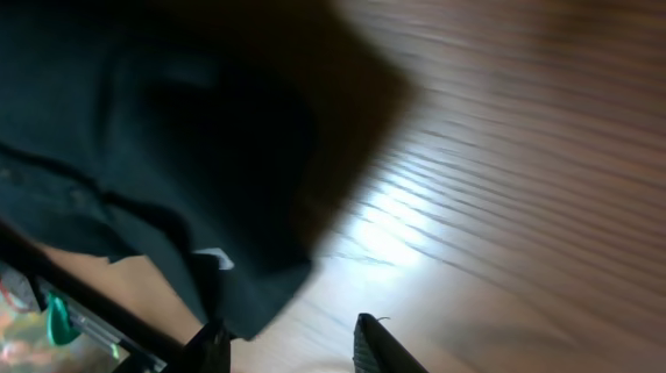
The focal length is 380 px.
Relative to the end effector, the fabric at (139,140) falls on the left.
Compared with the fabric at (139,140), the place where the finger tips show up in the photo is lower.
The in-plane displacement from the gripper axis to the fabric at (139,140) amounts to 2.2 inches left and 1.4 inches up.
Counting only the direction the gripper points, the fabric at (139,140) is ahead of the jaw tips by 2.5 inches.
